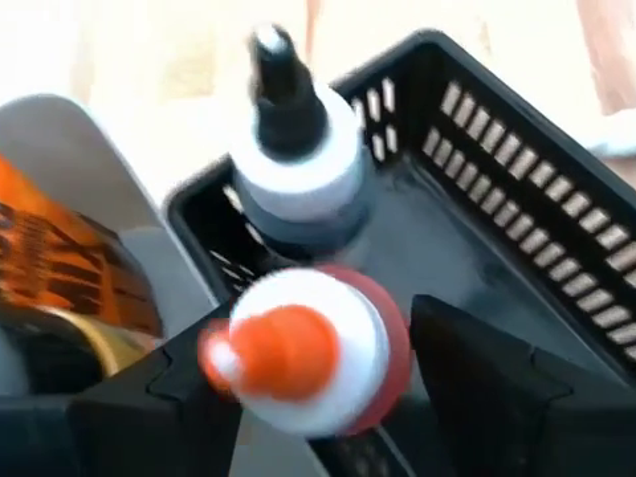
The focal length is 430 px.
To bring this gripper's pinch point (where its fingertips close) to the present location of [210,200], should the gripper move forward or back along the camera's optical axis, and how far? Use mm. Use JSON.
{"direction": "forward", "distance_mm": 32}

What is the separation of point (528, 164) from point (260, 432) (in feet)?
0.431

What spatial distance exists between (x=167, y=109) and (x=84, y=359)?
0.169 meters

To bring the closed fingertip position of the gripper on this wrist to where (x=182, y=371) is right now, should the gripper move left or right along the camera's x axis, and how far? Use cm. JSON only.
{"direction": "left", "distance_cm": 2.6}

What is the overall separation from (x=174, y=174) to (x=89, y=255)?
7.0cm

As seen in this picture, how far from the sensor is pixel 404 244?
17.9cm

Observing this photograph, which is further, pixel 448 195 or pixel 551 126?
pixel 448 195

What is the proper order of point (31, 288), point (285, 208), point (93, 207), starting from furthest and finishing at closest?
point (93, 207) > point (31, 288) > point (285, 208)

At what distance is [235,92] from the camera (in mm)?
216

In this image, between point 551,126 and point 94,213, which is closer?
point 551,126

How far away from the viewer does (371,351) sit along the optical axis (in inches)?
2.67

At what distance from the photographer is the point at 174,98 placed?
0.218 metres

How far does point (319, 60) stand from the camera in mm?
219

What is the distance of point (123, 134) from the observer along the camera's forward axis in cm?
21.2

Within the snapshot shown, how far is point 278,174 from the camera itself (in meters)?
0.088

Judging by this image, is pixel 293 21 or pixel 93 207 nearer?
pixel 93 207

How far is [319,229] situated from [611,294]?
0.109 m

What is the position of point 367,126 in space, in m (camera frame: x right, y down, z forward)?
(0.019, -0.042, 0.164)

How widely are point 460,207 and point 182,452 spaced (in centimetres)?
15.2

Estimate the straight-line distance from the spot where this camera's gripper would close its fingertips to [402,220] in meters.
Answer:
0.084

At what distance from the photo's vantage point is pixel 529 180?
14.7 cm

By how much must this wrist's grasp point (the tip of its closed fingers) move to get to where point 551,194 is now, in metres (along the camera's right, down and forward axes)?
(0.071, -0.034, 0.033)

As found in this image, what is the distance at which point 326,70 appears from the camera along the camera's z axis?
0.216 m

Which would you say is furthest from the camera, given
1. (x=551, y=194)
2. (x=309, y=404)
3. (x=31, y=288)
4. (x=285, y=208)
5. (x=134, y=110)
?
(x=134, y=110)

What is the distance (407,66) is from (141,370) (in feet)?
0.430

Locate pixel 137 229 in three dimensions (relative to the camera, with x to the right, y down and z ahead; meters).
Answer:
(-0.081, -0.004, 0.187)

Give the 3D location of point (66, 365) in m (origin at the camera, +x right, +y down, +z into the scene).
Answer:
(-0.042, 0.021, 0.070)
